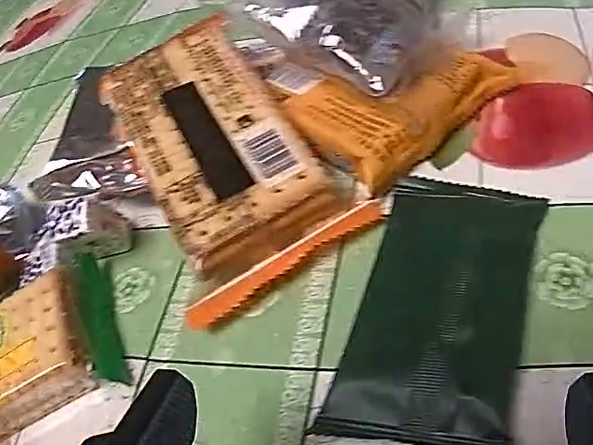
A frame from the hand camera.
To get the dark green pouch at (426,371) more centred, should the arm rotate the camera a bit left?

no

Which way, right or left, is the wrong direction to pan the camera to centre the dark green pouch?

left

